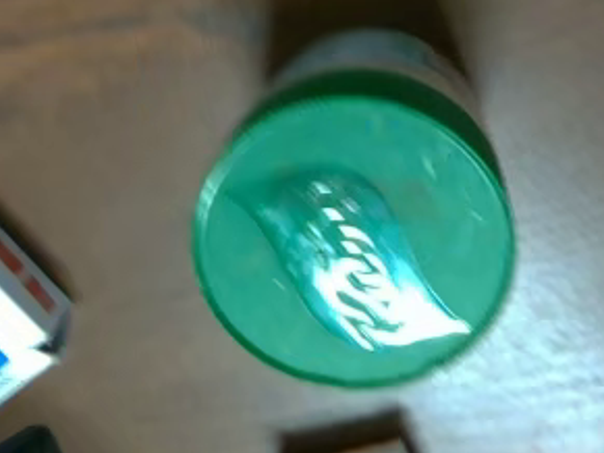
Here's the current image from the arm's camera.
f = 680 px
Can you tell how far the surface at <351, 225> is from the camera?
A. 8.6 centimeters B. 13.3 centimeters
B. 13.3 centimeters
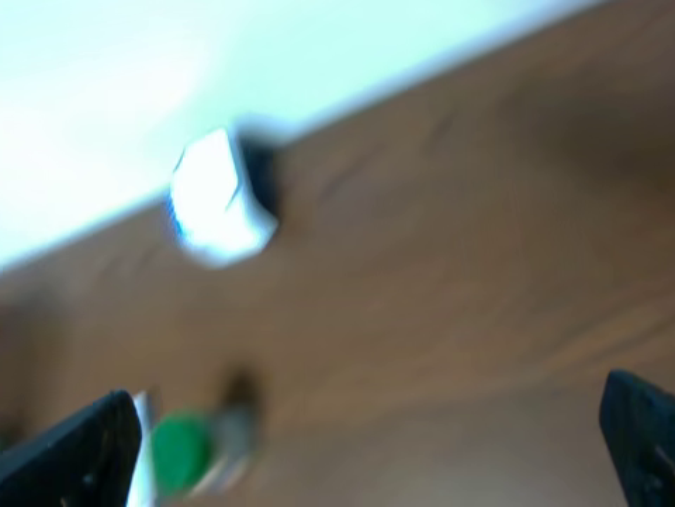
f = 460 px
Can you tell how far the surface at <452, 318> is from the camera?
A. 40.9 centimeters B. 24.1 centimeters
A. 40.9 centimeters
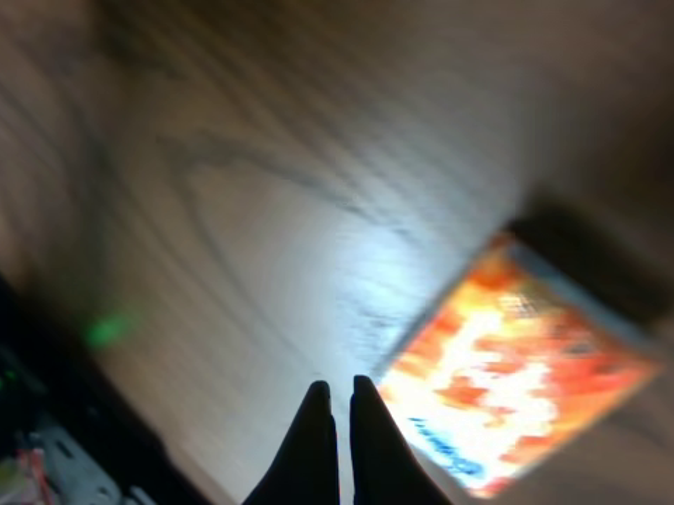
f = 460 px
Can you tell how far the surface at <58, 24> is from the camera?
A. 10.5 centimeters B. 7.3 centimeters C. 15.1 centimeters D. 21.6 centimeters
D. 21.6 centimeters
